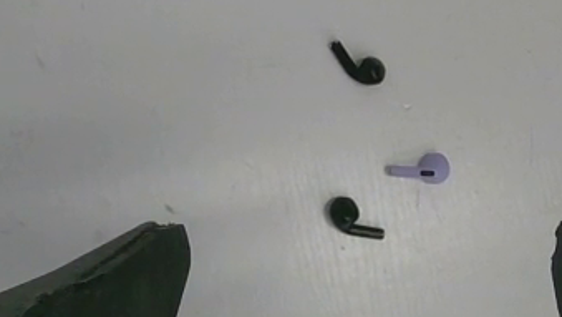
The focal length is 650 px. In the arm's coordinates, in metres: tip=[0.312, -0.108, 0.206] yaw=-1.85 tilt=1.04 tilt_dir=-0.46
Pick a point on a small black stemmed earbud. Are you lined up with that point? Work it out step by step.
Small black stemmed earbud: pixel (368, 72)
Spot straight below the gripper: (258, 240)
Offset right in the image ~ 0.055 m
Offset up in the image ~ 0.089 m
Image right, in the arm's axes = (cos(yaw), sin(yaw)) = (cos(-1.85), sin(-1.85)) = (-0.276, -0.961)
Image up, in the arm's axes = (-sin(yaw), cos(yaw)) = (0.961, -0.276)
Move = offset right * image right + offset up * image up = 0.055 * (-0.276, -0.961) + 0.089 * (0.961, -0.276) = (0.070, -0.077) m
New position = tip + move = (0.312, -0.108) + (0.070, -0.077) = (0.382, -0.185) m
Distance to move = sqrt(0.070**2 + (-0.077)**2) = 0.104 m
Lined up (within 0.02 m)? 0.104 >= 0.02, so no
